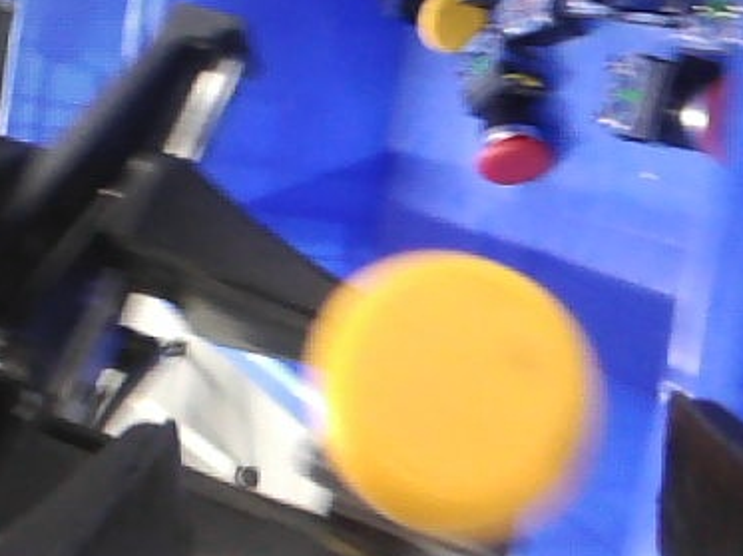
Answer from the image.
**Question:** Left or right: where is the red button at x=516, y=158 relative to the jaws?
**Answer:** Right

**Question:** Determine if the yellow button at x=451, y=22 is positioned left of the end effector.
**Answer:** Nope

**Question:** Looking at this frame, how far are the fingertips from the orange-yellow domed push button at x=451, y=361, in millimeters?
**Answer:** 29 millimeters

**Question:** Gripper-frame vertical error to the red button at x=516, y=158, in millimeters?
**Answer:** 71 millimeters down

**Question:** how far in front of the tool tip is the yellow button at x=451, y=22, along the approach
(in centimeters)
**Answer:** 43 centimeters

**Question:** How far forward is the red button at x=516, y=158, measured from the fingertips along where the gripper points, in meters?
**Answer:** 0.36 meters

